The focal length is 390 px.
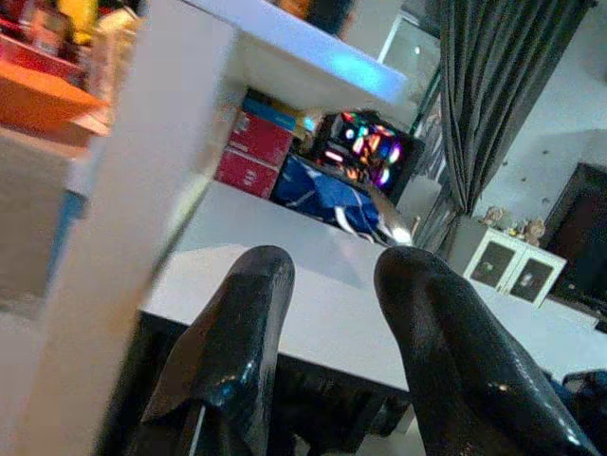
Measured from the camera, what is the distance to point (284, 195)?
3.512 ft

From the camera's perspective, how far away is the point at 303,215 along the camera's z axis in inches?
41.87

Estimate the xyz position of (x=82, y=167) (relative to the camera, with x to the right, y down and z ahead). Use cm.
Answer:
(-23.4, -6.2, 40.1)

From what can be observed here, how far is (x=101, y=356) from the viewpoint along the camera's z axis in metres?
0.471

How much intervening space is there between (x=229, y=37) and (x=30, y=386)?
0.477m

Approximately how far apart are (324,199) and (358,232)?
0.145 meters

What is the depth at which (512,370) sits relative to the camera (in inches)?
2.32

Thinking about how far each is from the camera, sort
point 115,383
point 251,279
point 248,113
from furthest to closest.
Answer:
point 248,113 → point 115,383 → point 251,279

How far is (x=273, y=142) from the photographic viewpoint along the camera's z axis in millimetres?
952

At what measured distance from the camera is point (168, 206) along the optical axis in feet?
1.365

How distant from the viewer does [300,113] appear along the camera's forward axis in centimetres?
103.0

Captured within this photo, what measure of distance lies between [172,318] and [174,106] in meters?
0.214

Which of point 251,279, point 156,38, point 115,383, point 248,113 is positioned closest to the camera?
point 251,279

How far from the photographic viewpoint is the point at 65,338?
46.0 cm

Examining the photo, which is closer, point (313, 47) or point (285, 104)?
point (313, 47)

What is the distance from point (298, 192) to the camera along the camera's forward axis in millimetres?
1065

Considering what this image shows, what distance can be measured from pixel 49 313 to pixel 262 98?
0.685 metres

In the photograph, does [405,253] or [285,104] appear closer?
[405,253]

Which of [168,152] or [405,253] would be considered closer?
[405,253]

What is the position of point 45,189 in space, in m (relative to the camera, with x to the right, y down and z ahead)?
(-0.270, -0.039, 0.397)

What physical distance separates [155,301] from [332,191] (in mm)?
719

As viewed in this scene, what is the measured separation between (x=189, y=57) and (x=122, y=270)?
240mm

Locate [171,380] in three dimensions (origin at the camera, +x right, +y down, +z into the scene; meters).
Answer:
(-0.022, 0.024, 0.061)
